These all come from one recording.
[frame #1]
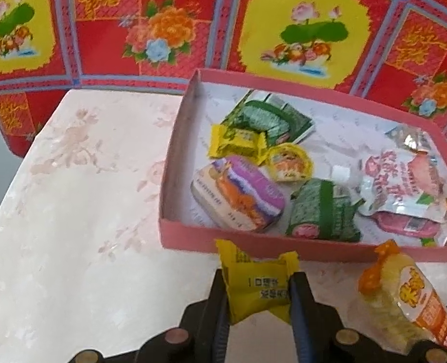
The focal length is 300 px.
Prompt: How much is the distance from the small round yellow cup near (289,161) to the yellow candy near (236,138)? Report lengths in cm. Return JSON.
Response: {"result_cm": 4.4}

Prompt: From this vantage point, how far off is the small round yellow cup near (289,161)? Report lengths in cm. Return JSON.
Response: {"result_cm": 21.9}

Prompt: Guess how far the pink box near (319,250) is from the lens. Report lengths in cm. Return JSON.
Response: {"result_cm": 17.4}

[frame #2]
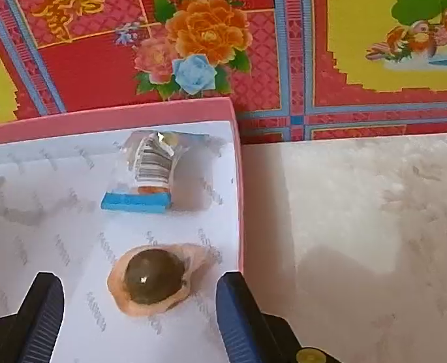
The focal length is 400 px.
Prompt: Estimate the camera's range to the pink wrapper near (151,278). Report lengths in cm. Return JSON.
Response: {"result_cm": 17.3}

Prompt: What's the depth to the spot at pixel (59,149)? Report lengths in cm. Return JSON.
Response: {"result_cm": 24.9}

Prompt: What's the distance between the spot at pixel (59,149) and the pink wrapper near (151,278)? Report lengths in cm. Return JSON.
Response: {"result_cm": 12.6}

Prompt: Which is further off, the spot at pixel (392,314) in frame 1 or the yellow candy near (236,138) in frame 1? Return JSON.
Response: {"result": "yellow candy near (236,138) in frame 1"}

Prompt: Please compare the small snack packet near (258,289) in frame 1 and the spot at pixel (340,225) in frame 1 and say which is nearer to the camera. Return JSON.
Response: {"result": "small snack packet near (258,289) in frame 1"}

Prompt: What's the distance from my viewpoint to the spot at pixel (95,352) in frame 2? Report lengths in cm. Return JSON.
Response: {"result_cm": 16.4}

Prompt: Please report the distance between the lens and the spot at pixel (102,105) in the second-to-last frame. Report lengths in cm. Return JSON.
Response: {"result_cm": 26.6}

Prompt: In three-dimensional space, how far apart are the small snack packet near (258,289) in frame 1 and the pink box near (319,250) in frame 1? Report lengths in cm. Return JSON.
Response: {"result_cm": 8.3}

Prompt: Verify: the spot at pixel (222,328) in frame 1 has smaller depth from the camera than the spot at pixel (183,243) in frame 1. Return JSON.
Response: {"result": true}

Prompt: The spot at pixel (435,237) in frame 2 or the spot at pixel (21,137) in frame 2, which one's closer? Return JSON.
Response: {"result": "spot at pixel (435,237) in frame 2"}

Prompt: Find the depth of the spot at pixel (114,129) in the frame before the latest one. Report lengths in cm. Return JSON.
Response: {"result_cm": 24.7}

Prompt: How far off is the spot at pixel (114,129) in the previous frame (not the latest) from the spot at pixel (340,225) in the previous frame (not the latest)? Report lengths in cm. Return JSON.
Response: {"result_cm": 19.8}

